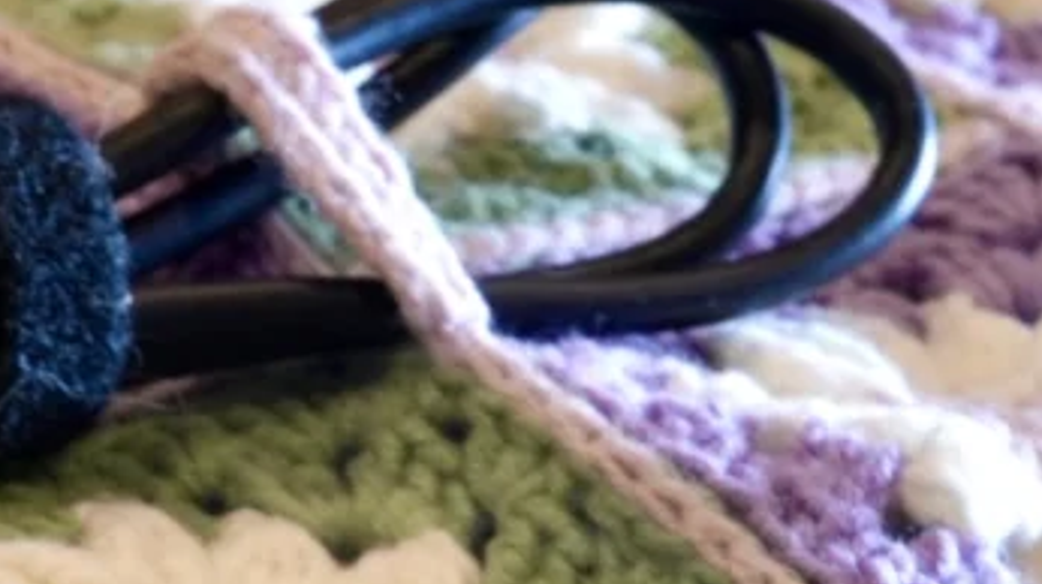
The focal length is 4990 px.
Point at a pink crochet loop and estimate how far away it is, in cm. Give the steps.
Position in the image: (335, 161)
Opposite edges: (215, 16), (486, 347)
Span in pixels = √((486 - 215)² + (347 - 16)²) = 428 px
Physical span ≈ 3.1 cm
Depth = focal length × physical span / span in pixels = 4990 × 3.1 / 428 = 36.1 cm
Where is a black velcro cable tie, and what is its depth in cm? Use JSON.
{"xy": [10, 260], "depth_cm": 33.9}
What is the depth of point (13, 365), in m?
0.341
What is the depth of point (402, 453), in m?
0.358
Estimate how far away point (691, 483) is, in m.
0.351
